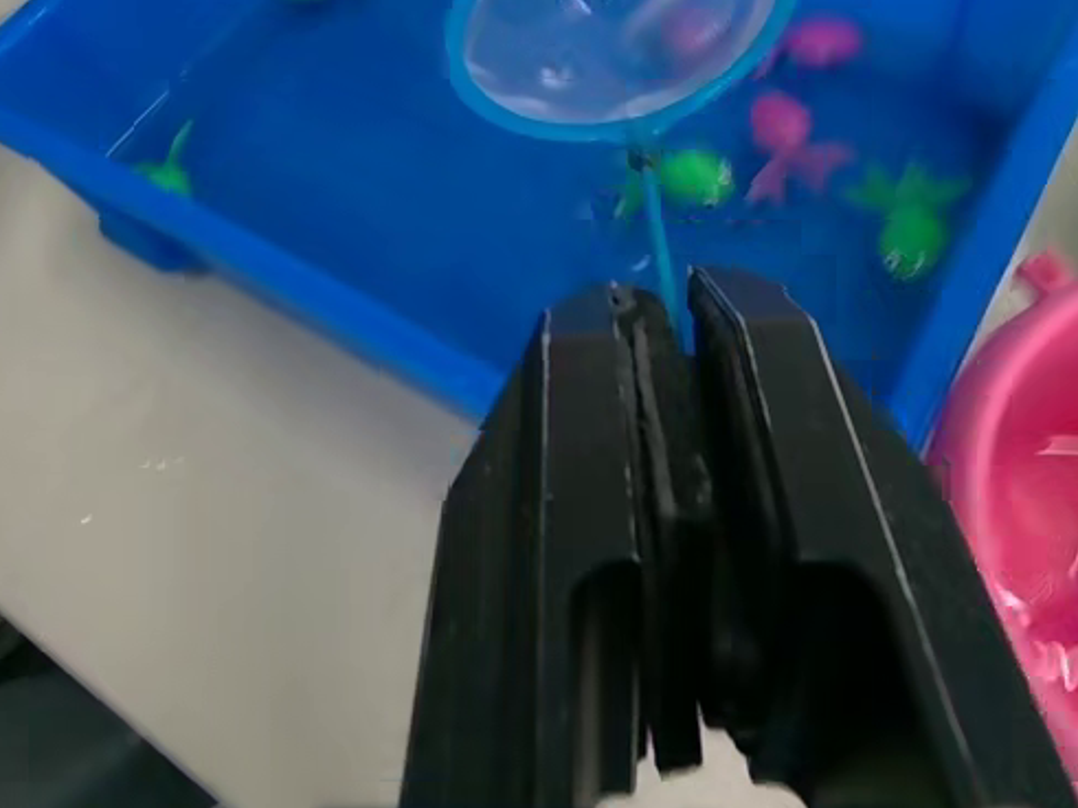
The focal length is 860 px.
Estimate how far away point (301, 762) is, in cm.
23.3
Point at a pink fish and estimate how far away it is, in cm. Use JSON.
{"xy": [782, 121], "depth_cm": 27.3}
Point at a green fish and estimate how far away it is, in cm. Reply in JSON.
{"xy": [914, 238], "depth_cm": 25.1}
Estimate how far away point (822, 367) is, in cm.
7.0
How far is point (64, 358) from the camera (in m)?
0.315
